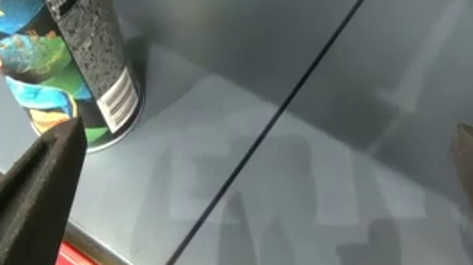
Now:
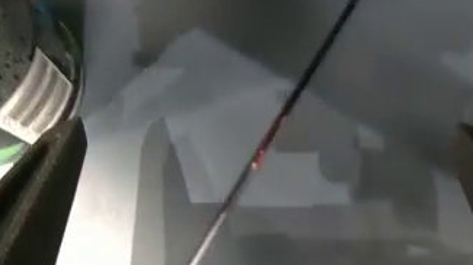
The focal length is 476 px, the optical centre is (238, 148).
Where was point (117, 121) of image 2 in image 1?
[159, 128]
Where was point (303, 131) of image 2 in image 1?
[282, 135]
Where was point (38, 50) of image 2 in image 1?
[126, 67]
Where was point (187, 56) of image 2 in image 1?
[208, 90]
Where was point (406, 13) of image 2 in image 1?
[352, 66]
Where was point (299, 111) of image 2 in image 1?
[280, 123]
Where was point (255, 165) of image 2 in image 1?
[250, 154]
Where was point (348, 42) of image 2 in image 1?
[313, 83]
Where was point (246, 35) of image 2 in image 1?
[247, 78]
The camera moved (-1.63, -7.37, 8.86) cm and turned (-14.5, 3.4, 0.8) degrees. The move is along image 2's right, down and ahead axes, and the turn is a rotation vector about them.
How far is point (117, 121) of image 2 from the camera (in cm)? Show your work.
Match in image 1: (159, 128)
Lens distortion: small
With the camera's turn undone = (159, 128) rotated by (14.5, -3.4, -0.8) degrees = (124, 4)
Shift in y = 4 − 121 = -117 px
Pixels from centre = 4 − 148 = -144 px
Depth = (focal length × move down − pixels from centre × move ahead) ÷ shift = (476 × (-7.37) − (-144) × 8.86) ÷ (-117) = (-3508.12 − (-1275.84)) ÷ (-117) = -2232.28 ÷ (-117) = 19.1 cm
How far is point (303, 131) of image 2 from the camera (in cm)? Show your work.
Match in image 1: (282, 135)
Lens distortion: small
With the camera's turn undone = (282, 135) rotated by (14.5, -3.4, -0.8) degrees = (254, 11)
Shift in y = 11 − 131 = -120 px
Pixels from centre = 11 − 148 = -137 px
Depth = (focal length × move down − pixels from centre × move ahead) ÷ shift = (476 × (-7.37) − (-137) × 8.86) ÷ (-120) = (-3508.12 − (-1213.82)) ÷ (-120) = -2294.3 ÷ (-120) = 19.1 cm
